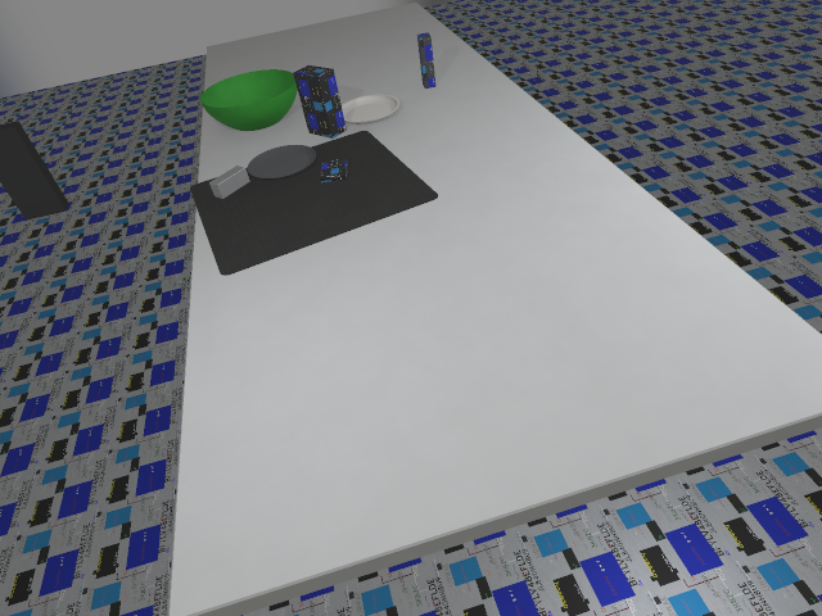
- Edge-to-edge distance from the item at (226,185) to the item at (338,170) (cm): 14 cm
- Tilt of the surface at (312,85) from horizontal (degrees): 89 degrees
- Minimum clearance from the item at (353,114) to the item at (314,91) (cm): 1 cm
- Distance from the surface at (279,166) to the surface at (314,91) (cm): 17 cm
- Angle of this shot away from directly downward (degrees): 49 degrees
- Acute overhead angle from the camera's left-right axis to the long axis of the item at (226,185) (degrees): 55 degrees
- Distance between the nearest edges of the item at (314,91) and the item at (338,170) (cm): 12 cm
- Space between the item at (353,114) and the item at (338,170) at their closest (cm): 16 cm
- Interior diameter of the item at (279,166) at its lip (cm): 14 cm
